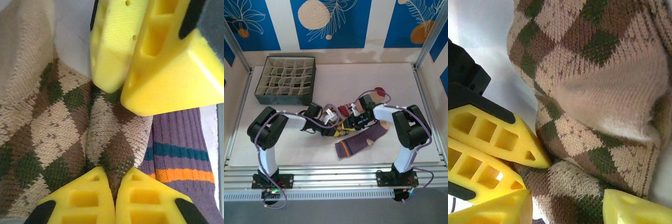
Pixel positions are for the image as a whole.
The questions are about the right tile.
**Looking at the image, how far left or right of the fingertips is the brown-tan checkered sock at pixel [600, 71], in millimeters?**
12mm to the right, more or less.

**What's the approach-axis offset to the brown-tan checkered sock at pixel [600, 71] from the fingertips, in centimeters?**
Close to 1.9cm.

